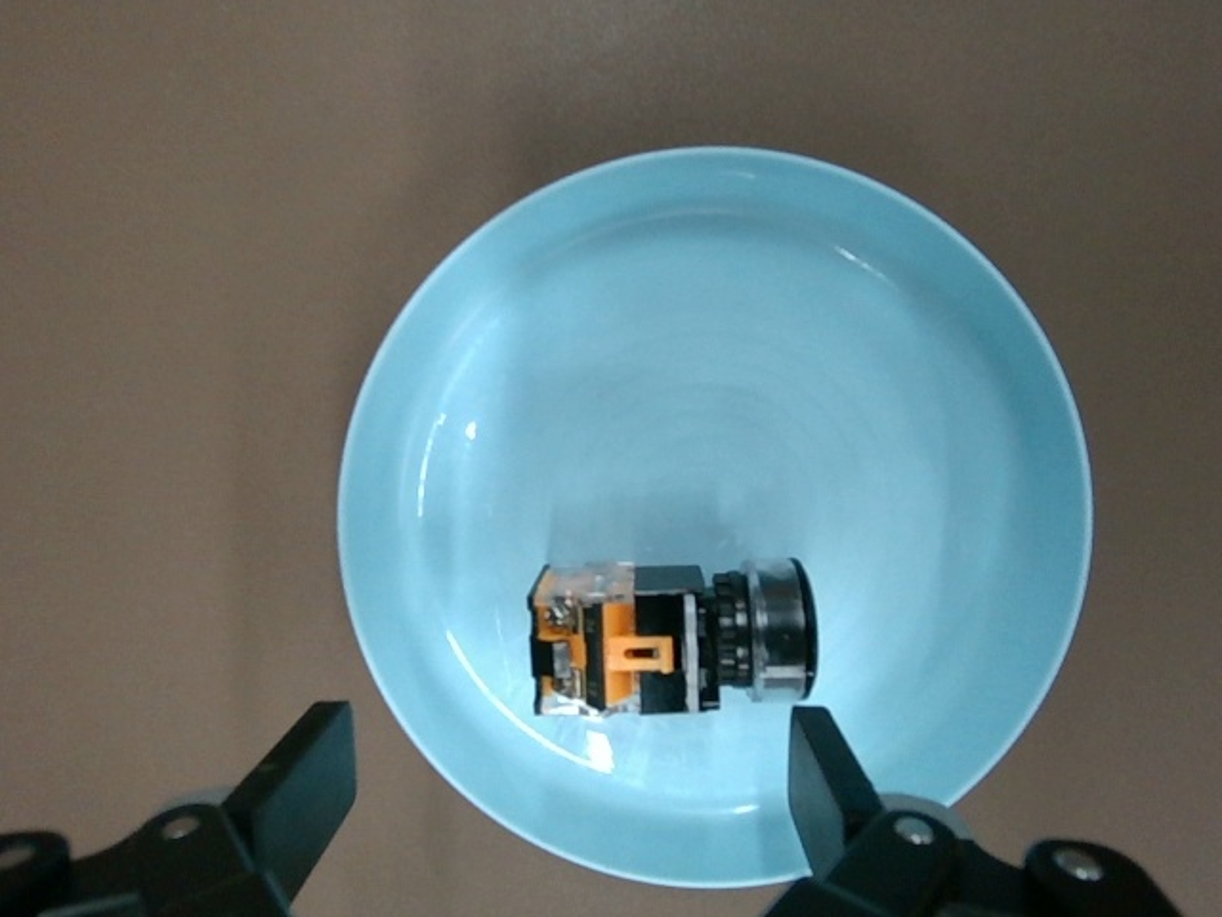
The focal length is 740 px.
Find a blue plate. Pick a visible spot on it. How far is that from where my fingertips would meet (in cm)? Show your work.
Where the fingertips would meet: pixel (570, 746), depth: about 16.4 cm
Blue plate: pixel (711, 358), depth: about 19.1 cm
Forward = object depth - fingertip depth = 19.1 - 16.4 = 2.7 cm
Right of the fingertips: about 3.5 cm
Down from the fingertips: about -9.0 cm
Total distance = sqrt(forward^2 + right^2 + down^2) = sqrt(2.7^2 + 3.5^2 + (-9.0)^2) = 10.0 cm
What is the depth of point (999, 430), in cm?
18.7
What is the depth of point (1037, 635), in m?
0.18
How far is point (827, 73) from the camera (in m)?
0.19
